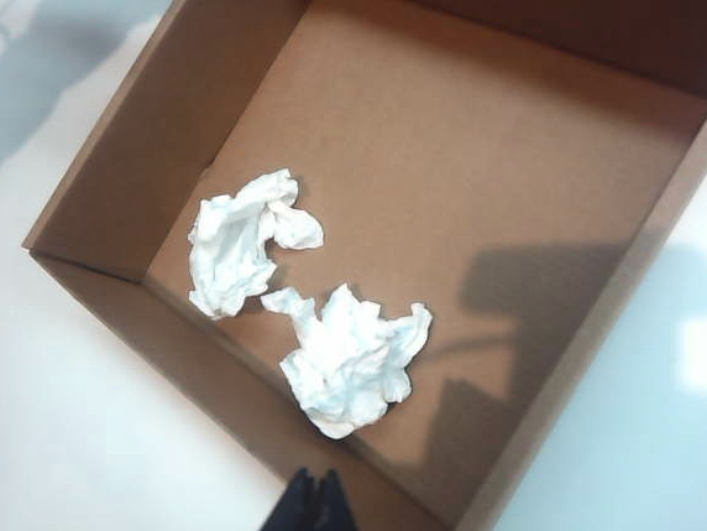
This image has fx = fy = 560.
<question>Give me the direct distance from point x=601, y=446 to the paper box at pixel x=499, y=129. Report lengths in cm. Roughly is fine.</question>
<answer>Looks like 13 centimeters.</answer>
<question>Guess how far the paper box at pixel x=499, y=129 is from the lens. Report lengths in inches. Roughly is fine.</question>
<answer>Its depth is about 9 inches.</answer>
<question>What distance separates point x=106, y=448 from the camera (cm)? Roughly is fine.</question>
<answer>The camera is 27 centimeters from point x=106, y=448.</answer>
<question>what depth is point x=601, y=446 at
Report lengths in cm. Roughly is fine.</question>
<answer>19 centimeters, roughly.</answer>
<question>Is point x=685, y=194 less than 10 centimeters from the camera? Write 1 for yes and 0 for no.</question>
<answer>0</answer>
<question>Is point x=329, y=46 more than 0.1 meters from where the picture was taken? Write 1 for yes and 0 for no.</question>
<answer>1</answer>
